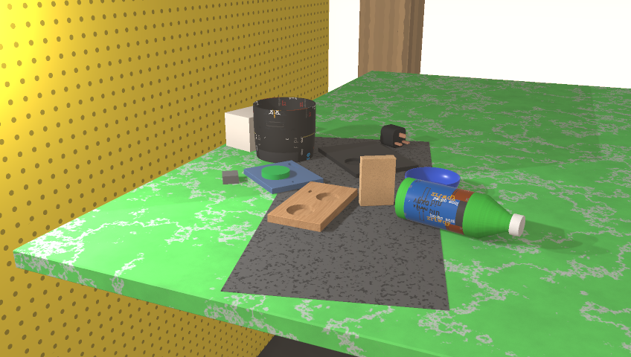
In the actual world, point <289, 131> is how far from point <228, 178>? 168 mm.
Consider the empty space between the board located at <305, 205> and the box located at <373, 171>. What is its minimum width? 13 mm.
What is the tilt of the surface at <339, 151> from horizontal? 0 deg.
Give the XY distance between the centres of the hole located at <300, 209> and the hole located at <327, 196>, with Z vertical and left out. 70 mm.
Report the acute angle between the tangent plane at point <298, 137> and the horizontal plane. 88 deg.
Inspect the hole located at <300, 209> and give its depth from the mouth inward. 8 mm.
